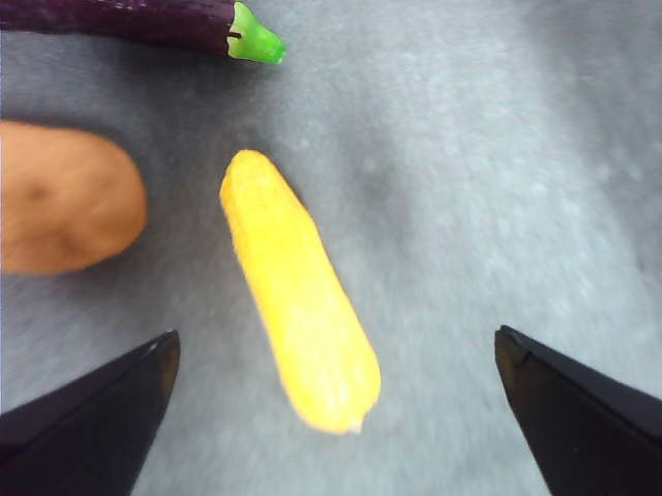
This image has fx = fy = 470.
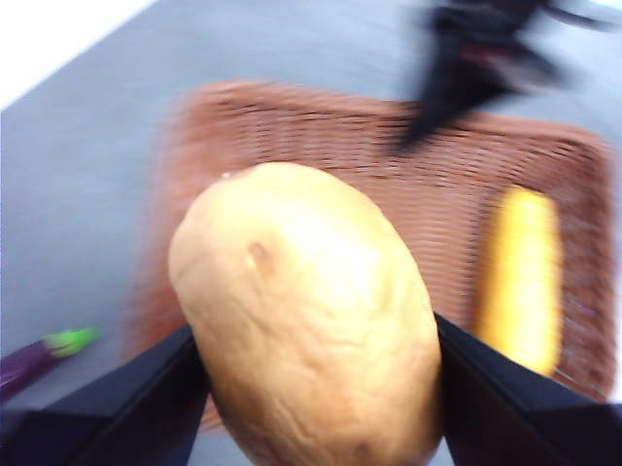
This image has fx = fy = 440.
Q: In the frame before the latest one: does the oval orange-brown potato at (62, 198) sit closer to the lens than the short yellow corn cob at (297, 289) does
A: yes
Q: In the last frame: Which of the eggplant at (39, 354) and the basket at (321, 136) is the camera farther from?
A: eggplant
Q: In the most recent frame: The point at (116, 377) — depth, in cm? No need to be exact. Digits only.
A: 9
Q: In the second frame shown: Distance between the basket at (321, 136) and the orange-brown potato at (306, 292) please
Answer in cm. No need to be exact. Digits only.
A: 26
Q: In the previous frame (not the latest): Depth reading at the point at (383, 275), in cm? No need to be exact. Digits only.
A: 26
